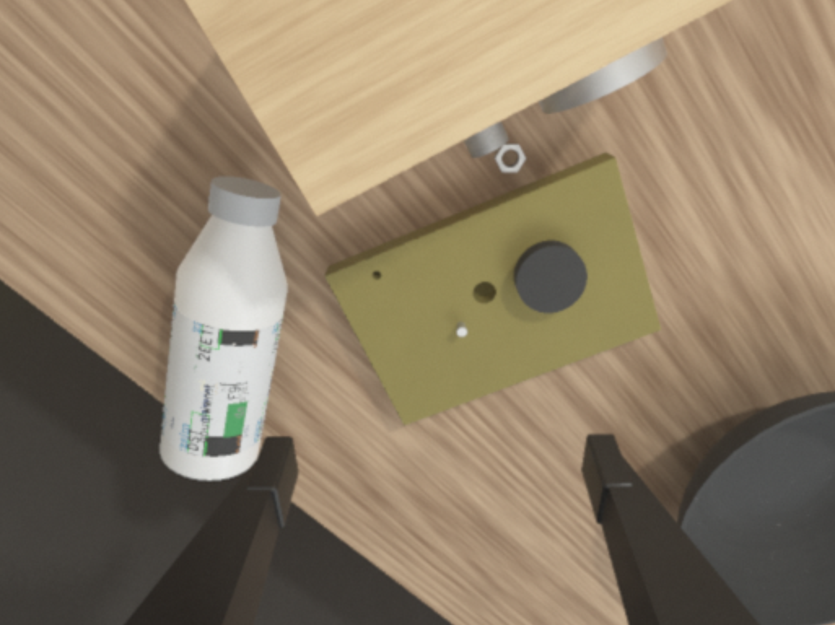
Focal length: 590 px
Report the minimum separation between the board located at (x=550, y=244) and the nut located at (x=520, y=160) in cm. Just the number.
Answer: 1
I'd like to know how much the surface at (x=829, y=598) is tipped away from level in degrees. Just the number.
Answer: 65
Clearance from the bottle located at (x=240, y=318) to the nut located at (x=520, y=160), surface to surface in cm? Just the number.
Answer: 10
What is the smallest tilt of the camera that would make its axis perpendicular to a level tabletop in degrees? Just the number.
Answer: 24
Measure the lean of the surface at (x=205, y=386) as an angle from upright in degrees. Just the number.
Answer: 88
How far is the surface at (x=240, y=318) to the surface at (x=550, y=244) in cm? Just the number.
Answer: 15
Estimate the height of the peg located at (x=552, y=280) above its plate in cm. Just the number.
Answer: 1
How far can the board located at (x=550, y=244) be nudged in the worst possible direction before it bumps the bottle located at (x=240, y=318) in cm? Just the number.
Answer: 2
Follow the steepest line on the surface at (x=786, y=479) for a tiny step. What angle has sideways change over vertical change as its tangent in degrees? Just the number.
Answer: 90
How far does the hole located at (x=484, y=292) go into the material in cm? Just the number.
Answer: 1
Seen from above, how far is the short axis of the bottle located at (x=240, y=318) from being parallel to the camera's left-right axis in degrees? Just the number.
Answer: 16
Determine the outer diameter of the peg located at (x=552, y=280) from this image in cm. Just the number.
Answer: 4
